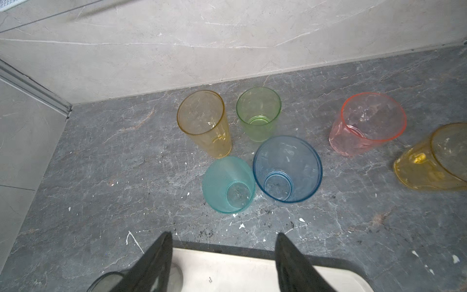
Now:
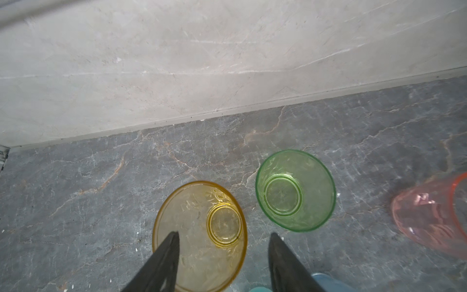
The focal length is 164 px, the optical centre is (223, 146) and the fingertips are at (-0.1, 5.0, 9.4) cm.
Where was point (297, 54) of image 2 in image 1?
[274, 35]
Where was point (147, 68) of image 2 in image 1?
[177, 41]
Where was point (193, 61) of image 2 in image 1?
[206, 37]
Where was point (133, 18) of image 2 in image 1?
[173, 7]
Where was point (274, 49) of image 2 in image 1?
[258, 31]
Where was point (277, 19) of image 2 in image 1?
[257, 9]
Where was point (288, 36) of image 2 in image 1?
[266, 21]
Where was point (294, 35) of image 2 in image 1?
[269, 21]
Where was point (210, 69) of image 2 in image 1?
[216, 44]
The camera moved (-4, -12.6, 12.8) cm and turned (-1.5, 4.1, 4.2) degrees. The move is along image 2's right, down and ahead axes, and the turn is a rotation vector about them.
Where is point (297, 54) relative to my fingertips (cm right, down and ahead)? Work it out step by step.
Same point in image 1: (274, 35)
Lens distortion: small
Corrected for the turn = (274, 35) rotated by (1.5, -4.1, -4.2) degrees = (254, 28)
Disparity in x = 254 − 297 = -43 px
Pixels from centre = 254 − 223 = 31 px
Depth = (focal length × move right − pixels from centre × move ahead) / disparity = (164 × (-4) − 31 × 12.8) / (-43) = (-656 − 396.8) / (-43) = -1052.8 / (-43) = 24.5 cm
Right of the camera ≈ 11.2 cm
Down from the camera ≈ -13.0 cm
Offset = (right, down, depth) − fingertips = (11.2, -13.0, 24.5) − (-0.1, 5.0, 9.4) = (11.3, -18.0, 15.1) cm
Between the fingers? no
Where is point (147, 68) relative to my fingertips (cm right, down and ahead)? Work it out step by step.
Same point in image 1: (177, 41)
Lens distortion: small, but non-square pixels can throw off triangulation
Depth ≈ 25.2 cm
Right of the camera ≈ -11.6 cm
Down from the camera ≈ -11.3 cm
Offset = (right, down, depth) − fingertips = (-11.6, -11.3, 25.2) − (-0.1, 5.0, 9.4) = (-11.5, -16.3, 15.8) cm
Between the fingers? no
